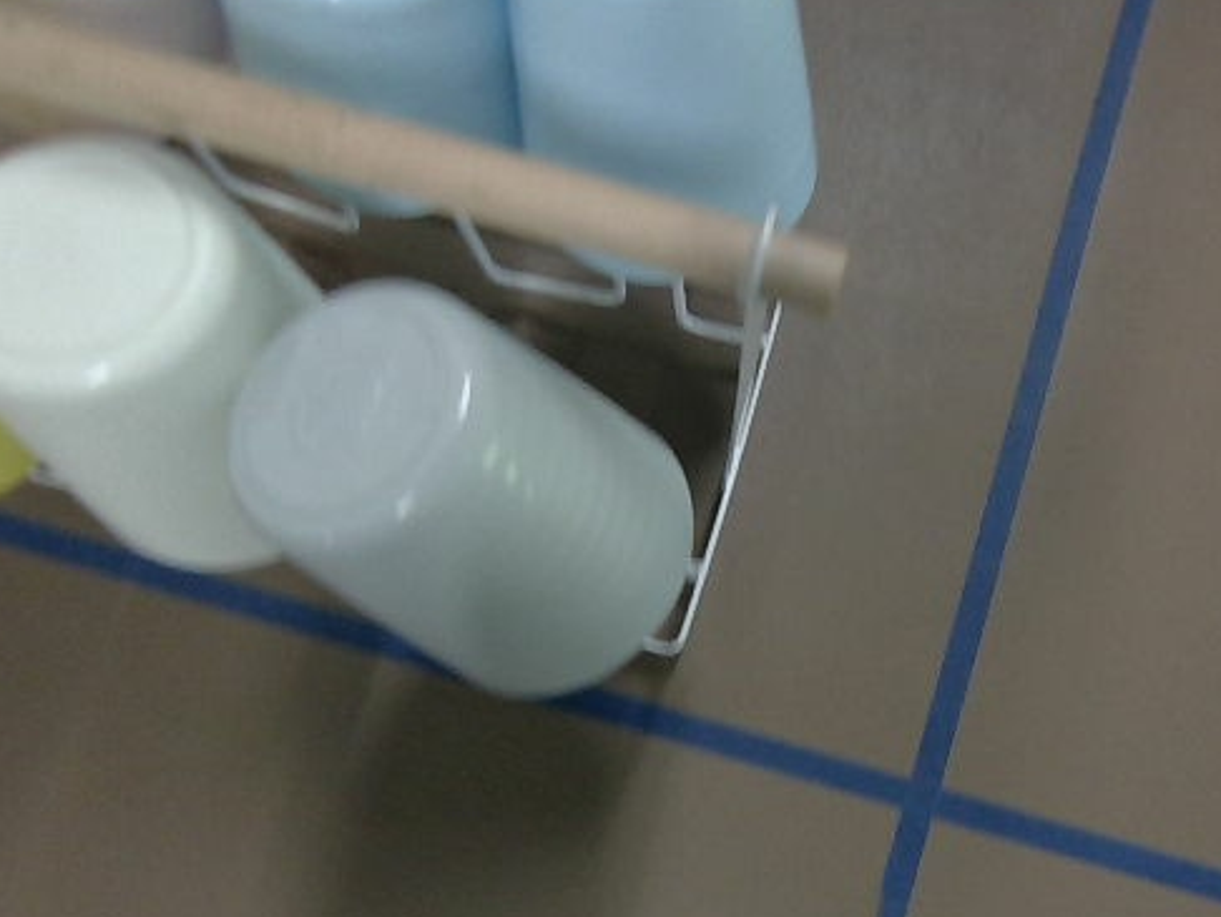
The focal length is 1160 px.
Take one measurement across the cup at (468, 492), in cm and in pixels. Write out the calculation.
Actual size ≈ 10.1 cm
Opposite edges: (261, 358), (661, 618)
Apparent size = sqrt((661 - 261)^2 + (618 - 358)^2) = 477 px
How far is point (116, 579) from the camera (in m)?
0.357
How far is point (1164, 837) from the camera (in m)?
0.366
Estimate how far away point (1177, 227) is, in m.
0.398
